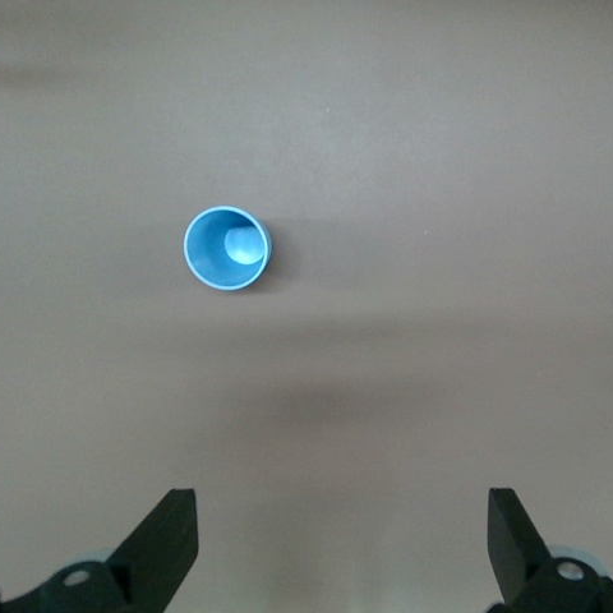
Lateral offset, tool tip to the blue cup?
Answer:
15.8cm left
tell me up or down in the wrist image to point at the blue cup
Answer:
up
Is the blue cup beyond where the jaws end up after a 20cm advance along their pointing direction? Return a boolean.
Answer:
true
